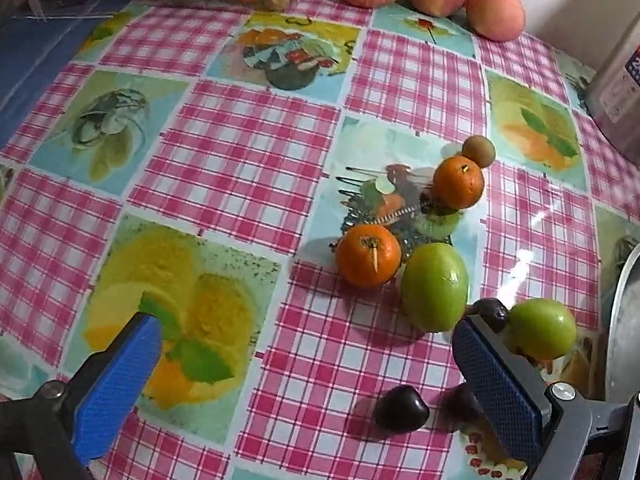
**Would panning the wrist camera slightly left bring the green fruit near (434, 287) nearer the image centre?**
no

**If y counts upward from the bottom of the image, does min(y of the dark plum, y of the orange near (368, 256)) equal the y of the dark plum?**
yes

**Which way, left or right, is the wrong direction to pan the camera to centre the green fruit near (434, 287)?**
left

